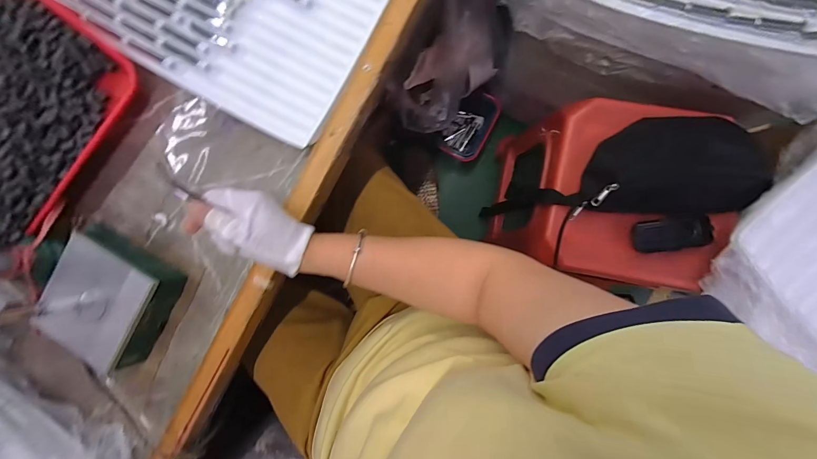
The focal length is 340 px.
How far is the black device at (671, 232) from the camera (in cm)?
54.3
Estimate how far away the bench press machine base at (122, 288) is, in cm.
41.3
